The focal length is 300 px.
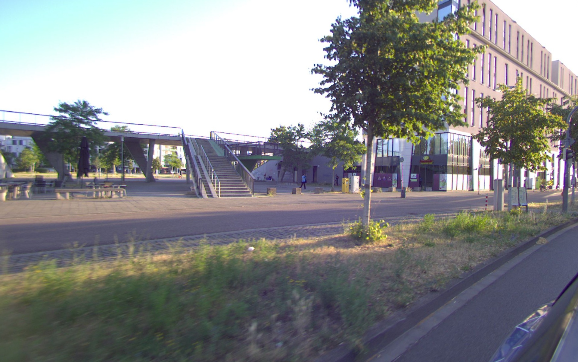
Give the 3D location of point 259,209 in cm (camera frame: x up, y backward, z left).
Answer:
(-140, -1354, 116)

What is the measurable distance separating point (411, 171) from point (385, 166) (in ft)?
13.7

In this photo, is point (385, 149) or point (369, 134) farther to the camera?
point (385, 149)

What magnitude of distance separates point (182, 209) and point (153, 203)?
2.53m

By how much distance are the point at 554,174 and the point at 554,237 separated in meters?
68.7

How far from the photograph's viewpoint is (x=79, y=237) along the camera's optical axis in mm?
7396

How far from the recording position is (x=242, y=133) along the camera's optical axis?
152 feet

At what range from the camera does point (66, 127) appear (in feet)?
90.3

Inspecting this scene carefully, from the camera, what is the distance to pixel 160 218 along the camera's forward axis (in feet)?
34.3

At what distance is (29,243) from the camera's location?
678cm

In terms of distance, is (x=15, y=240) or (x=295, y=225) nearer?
(x=15, y=240)

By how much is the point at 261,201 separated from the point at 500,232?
1126 cm

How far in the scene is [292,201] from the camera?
17.3 metres

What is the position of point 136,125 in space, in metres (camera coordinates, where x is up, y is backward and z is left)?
(6.32, -37.85, 18.80)

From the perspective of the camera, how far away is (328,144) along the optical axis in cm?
2728

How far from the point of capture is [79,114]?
1151 inches

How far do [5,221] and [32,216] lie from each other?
1056 mm

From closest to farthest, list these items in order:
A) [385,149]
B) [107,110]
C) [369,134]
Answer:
[369,134] → [107,110] → [385,149]

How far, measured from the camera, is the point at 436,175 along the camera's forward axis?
36.5 m

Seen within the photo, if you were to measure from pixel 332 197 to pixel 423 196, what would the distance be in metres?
8.98

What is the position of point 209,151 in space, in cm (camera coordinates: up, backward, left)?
(280, -3370, 856)

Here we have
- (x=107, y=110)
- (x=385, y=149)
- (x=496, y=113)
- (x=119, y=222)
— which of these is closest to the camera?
(x=119, y=222)

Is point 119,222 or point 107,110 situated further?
point 107,110
